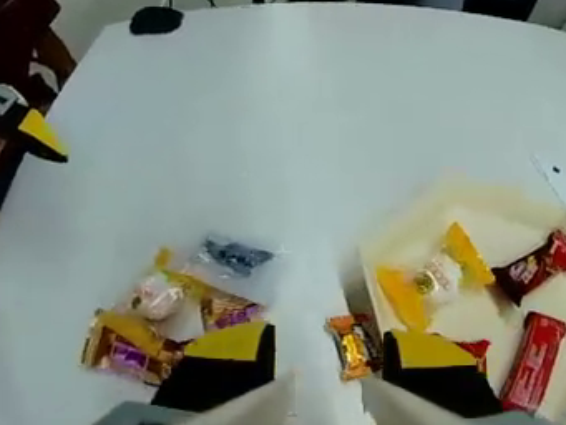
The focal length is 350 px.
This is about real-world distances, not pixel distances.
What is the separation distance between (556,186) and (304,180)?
0.853 feet

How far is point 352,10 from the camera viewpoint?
0.539 meters

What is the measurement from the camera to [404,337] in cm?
10.2

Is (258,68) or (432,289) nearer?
(432,289)

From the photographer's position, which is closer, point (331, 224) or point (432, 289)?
point (432, 289)

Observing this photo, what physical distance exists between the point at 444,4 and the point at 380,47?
6.073ft

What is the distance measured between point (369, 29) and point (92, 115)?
0.428m

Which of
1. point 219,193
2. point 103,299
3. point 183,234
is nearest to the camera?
point 103,299

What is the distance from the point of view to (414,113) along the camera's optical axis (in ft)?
1.132

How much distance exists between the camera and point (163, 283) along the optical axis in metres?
0.213

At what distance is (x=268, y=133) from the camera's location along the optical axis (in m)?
0.325

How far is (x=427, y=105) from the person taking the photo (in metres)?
0.357

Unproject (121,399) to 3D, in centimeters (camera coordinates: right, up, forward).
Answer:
(-10.3, -11.9, 18.0)

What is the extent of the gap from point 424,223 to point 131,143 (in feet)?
0.906

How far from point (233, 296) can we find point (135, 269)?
0.081 m

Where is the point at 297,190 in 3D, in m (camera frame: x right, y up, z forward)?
(0.012, 0.018, 0.282)

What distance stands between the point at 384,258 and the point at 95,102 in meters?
0.370

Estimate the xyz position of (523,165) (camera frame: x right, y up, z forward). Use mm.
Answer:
(247, 43, 296)

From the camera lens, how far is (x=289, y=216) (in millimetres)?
266

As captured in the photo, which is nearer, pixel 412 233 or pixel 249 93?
pixel 412 233

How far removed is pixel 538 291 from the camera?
0.208 m

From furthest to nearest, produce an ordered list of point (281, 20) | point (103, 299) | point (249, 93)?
point (281, 20)
point (249, 93)
point (103, 299)

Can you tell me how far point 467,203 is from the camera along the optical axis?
0.250 metres
